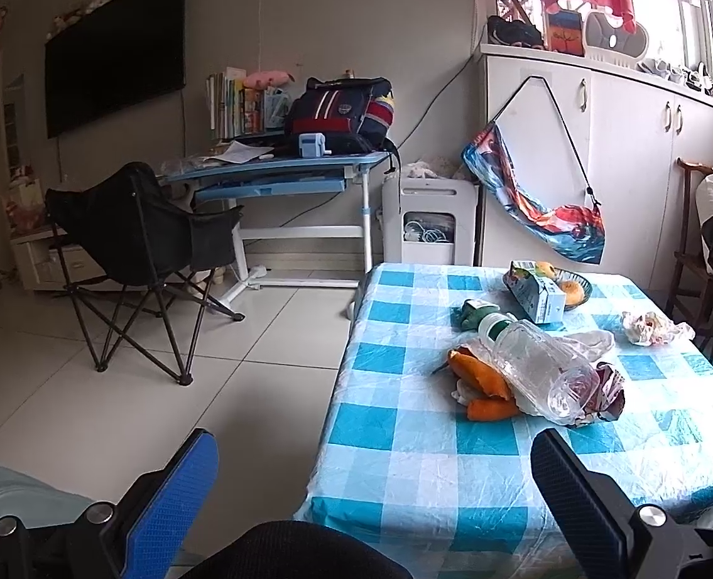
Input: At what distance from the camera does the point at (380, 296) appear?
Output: By my estimate, the point at (380, 296) is 57.5 cm from the camera.
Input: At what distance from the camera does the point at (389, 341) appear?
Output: By my estimate, the point at (389, 341) is 46.4 cm from the camera.
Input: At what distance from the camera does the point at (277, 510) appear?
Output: By my estimate, the point at (277, 510) is 69.1 cm from the camera.
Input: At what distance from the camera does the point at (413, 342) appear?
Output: By my estimate, the point at (413, 342) is 46.0 cm from the camera.
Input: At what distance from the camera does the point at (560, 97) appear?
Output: By my estimate, the point at (560, 97) is 112.8 cm from the camera.
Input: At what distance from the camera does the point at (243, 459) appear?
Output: By my estimate, the point at (243, 459) is 82.3 cm from the camera.
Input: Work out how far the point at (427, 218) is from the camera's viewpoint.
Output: From where the picture was taken, the point at (427, 218) is about 146.4 cm away.
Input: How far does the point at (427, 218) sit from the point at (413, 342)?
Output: As the crow flies, the point at (413, 342) to the point at (427, 218) is 107.9 cm.
